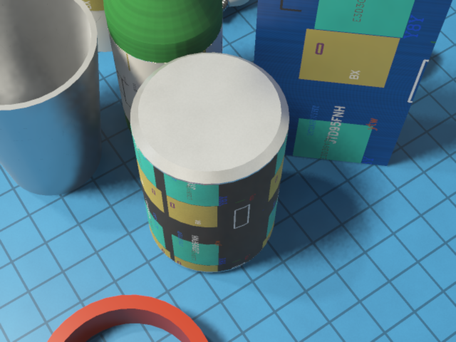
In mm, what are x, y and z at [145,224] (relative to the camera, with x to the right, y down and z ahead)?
(-48, 32, 426)

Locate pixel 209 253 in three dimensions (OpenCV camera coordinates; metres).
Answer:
(-0.010, 0.044, 0.384)

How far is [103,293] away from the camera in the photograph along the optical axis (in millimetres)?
404

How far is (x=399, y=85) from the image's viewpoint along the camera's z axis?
14.87 inches

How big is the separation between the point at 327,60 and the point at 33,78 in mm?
178

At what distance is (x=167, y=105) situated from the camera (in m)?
0.33

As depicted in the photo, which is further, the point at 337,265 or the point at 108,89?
the point at 108,89

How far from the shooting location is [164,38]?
14.18 inches

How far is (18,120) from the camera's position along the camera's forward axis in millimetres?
347

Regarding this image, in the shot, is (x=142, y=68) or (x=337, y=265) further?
(x=337, y=265)

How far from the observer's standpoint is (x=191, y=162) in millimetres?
319

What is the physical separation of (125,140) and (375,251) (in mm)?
168

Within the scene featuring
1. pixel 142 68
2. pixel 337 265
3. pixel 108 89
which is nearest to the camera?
pixel 142 68

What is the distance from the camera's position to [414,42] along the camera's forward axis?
348 mm

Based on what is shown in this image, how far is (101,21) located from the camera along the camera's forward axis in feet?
1.52

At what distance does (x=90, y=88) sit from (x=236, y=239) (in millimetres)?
107

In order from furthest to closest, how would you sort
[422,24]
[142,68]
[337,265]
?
[337,265] > [142,68] > [422,24]

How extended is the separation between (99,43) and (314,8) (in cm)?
19.3

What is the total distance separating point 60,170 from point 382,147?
0.616 feet

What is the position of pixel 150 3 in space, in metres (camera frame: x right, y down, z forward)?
(-0.038, -0.081, 0.352)

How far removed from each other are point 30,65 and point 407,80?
0.21 m

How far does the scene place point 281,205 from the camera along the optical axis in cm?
43.3

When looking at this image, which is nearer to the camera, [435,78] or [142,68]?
[142,68]
